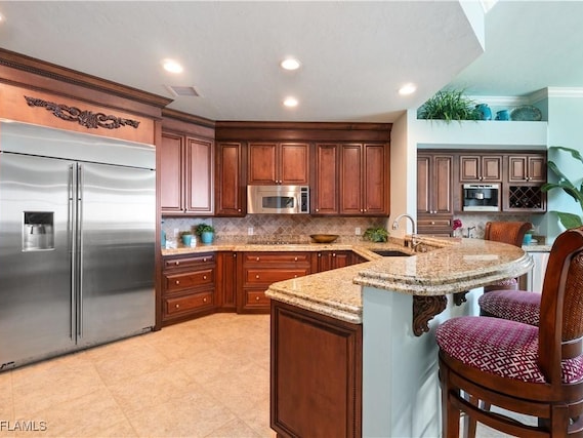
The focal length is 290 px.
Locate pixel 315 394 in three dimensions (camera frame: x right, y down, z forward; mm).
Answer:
(106, 769, 1288)

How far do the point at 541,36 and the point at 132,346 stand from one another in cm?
519

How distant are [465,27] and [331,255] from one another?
8.97ft

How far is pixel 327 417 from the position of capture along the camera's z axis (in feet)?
4.08

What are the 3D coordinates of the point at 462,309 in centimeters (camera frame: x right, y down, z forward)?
(111, 58, 186)

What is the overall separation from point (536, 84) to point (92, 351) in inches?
243

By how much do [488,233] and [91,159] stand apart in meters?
3.65

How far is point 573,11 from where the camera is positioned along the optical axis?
2560mm

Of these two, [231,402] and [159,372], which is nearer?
[231,402]

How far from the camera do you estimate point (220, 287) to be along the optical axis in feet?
13.0

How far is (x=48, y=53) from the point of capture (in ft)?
8.29

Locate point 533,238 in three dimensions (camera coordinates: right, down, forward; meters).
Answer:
(3.64, 0.29, 4.26)

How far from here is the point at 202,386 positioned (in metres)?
2.26

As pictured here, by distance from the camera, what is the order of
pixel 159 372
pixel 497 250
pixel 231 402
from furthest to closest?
pixel 159 372 > pixel 231 402 > pixel 497 250

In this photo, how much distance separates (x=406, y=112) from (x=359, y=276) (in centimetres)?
331

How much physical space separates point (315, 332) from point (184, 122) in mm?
3525

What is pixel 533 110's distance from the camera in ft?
13.3

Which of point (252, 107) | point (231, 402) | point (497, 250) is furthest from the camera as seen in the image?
point (252, 107)

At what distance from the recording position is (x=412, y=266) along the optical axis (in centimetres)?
114

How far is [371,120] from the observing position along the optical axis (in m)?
4.08

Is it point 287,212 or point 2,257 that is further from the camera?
point 287,212

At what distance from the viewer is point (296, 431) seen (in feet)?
4.49

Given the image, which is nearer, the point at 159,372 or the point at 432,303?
the point at 432,303
